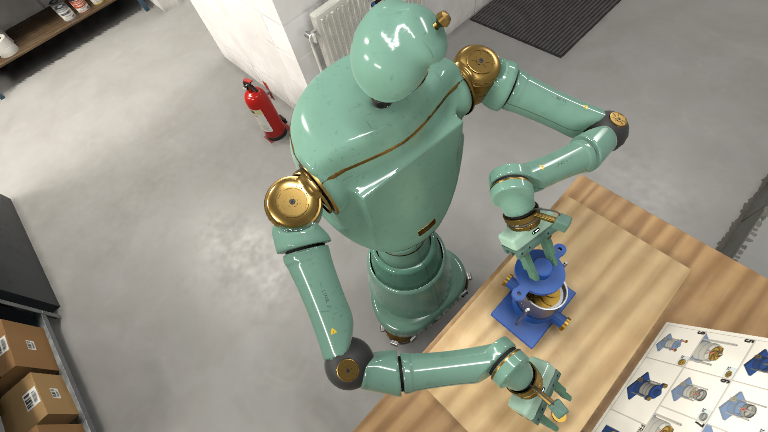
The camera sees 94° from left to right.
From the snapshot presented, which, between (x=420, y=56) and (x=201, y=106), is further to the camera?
(x=201, y=106)

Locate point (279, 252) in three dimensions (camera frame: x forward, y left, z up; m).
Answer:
(0.665, 0.192, -0.067)

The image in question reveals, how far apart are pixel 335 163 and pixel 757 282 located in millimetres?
1077

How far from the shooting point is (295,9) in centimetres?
181.0

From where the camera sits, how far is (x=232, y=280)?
2.069 m

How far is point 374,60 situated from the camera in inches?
20.16

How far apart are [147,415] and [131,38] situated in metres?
3.404

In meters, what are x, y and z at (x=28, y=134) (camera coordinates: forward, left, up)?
(2.987, 2.928, 0.671)

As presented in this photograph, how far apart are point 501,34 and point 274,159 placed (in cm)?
192.5

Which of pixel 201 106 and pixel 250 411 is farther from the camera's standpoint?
pixel 201 106

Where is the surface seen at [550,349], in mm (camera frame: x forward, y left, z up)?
(886, -407, -326)

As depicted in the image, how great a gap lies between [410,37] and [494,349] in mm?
544

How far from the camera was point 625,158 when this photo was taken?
6.824 ft

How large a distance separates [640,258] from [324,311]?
0.845 m

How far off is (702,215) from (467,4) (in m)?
2.108

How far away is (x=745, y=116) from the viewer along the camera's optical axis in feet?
6.883

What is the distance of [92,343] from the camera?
2008 mm

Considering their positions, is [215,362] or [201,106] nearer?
[215,362]

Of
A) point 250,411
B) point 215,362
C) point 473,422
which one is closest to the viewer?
point 473,422

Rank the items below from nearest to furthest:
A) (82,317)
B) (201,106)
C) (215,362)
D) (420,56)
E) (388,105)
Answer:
(420,56)
(388,105)
(215,362)
(82,317)
(201,106)

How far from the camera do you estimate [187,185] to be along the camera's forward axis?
97.08 inches

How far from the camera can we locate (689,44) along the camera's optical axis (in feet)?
7.943

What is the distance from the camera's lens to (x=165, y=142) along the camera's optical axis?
8.866 ft
